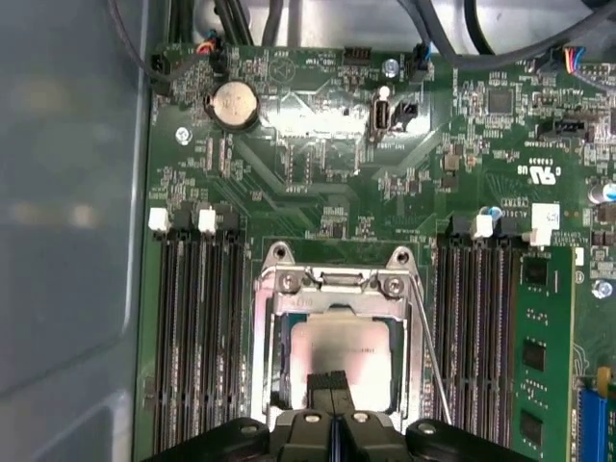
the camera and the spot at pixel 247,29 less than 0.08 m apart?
Nope.

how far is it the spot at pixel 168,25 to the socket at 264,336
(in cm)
16.1 cm.

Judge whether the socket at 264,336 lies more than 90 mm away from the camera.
Yep.

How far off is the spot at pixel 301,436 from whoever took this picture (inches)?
3.9 in.

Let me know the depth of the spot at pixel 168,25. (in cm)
19.1 cm.

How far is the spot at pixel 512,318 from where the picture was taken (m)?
0.166 m.

